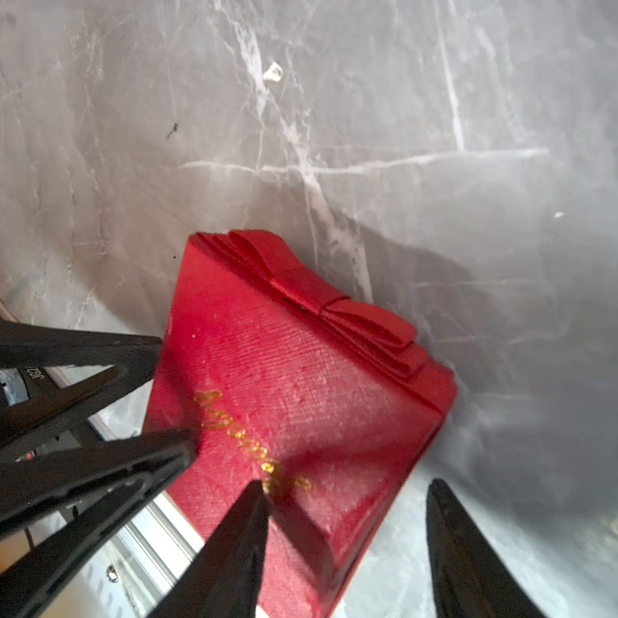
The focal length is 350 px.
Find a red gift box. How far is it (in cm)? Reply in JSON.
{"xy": [313, 393], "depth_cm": 8.6}
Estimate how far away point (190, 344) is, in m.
0.105
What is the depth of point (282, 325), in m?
0.088
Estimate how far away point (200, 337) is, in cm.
10.3
